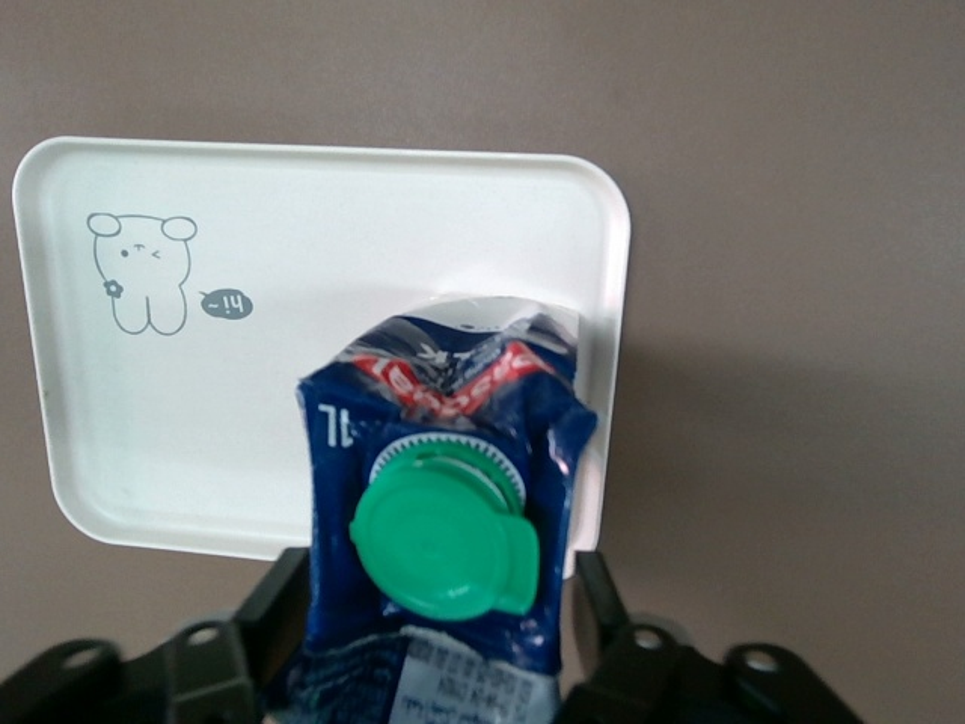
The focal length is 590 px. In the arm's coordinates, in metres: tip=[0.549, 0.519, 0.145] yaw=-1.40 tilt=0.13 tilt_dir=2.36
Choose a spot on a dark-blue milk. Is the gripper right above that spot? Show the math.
Dark-blue milk: pixel (436, 498)
Going straight down, the gripper lands at: (447, 576)
Error right in the picture ≈ 0.005 m
Error up in the picture ≈ 0.043 m
Picture right, in the arm's axes = (cos(yaw), sin(yaw)) = (cos(-1.40), sin(-1.40)) = (0.170, -0.985)
Picture up, in the arm's axes = (-sin(yaw), cos(yaw)) = (0.985, 0.170)
Move = error right × picture right + error up × picture up = 0.005 × (0.170, -0.985) + 0.043 × (0.985, 0.170) = (0.043, 0.002) m
Target = tip + move = (0.549, 0.519) + (0.043, 0.002) = (0.592, 0.521) m
Distance to move = √(0.043² + 0.002²) = 0.043 m
Lined up (within 0.02 m)? 0.043 ≥ 0.02, so no
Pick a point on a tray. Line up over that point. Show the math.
Tray: pixel (226, 415)
Going straight down, the gripper lands at: (447, 576)
Error right in the picture ≈ -0.148 m
Error up in the picture ≈ 0.002 m
Picture right, in the arm's axes = (cos(yaw), sin(yaw)) = (cos(-1.40), sin(-1.40)) = (0.170, -0.985)
Picture up, in the arm's axes = (-sin(yaw), cos(yaw)) = (0.985, 0.170)
Move = error right × picture right + error up × picture up = -0.148 × (0.170, -0.985) + 0.002 × (0.985, 0.170) = (-0.023, 0.146) m
Target = tip + move = (0.549, 0.519) + (-0.023, 0.146) = (0.526, 0.665) m
Distance to move = √((-0.023)² + 0.146²) = 0.148 m
Lined up already (within 0.02 m)? 0.148 ≥ 0.02, so no
